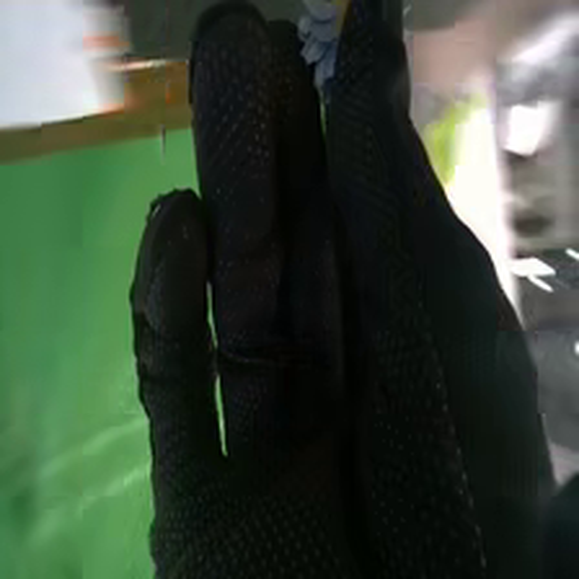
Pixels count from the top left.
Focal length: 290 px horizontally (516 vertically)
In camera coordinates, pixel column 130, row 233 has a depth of 0.396 m.
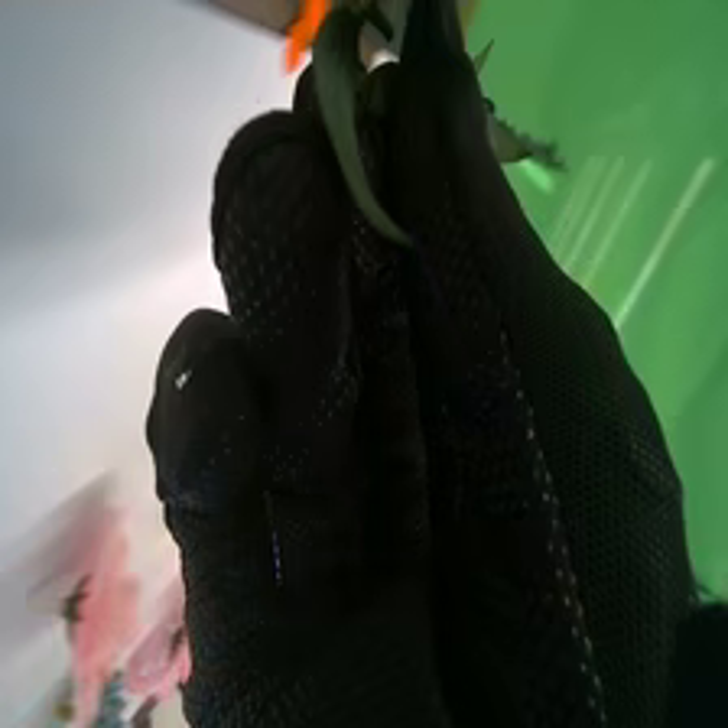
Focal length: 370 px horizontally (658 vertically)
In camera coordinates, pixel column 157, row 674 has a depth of 0.265 m.
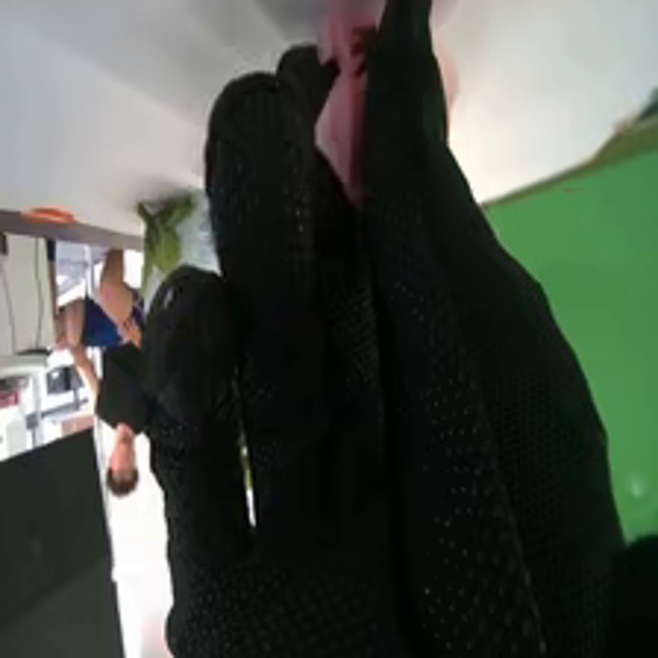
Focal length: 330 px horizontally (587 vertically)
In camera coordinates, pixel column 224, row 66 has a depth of 0.113 m.
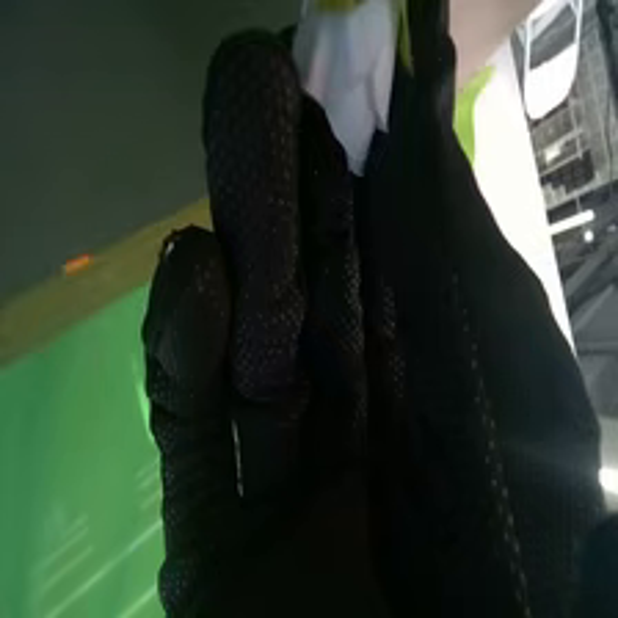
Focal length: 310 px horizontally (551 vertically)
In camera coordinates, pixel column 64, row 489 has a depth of 0.355 m.
